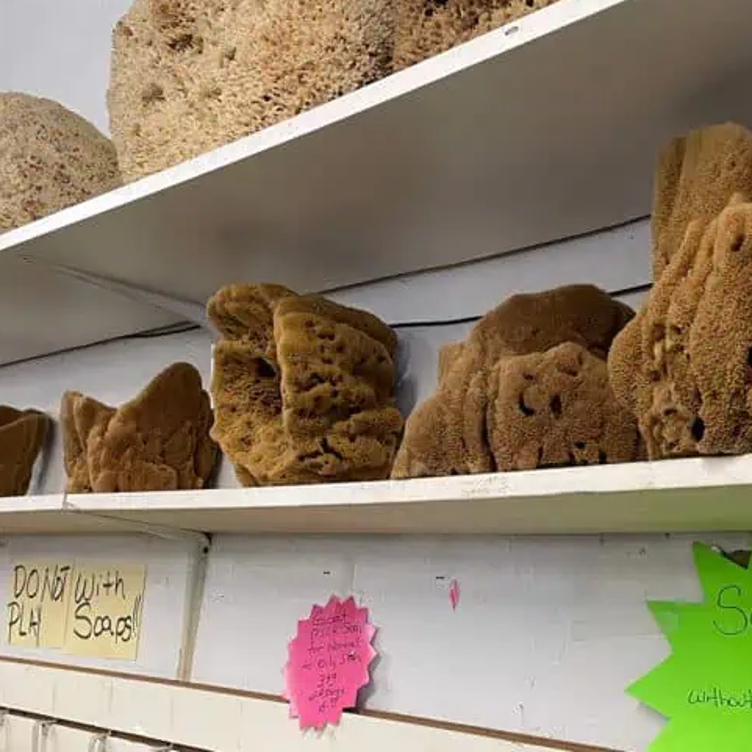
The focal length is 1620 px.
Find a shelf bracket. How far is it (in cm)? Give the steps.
Pixel: (135, 293)
Endpoints: (21, 255), (216, 330)
Size in the image = sqrt((216 - 21)**2 + (330 - 255)**2) = 209 px
Physical size ~ 19.2 cm
Depth = focal length * physical size / size in the image = 1620 * 19.2 / 209 = 148.8 cm
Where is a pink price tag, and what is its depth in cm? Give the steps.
Pixel: (329, 663)
Endpoints: (307, 729), (350, 598)
Size in the image = sqrt((350 - 307)**2 + (729 - 598)**2) = 138 px
Physical size ~ 10.8 cm
Depth = focal length * physical size / size in the image = 1620 * 10.8 / 138 = 126.8 cm
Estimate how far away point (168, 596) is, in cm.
146.2
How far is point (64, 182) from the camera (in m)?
1.515
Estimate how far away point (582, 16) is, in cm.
92.3
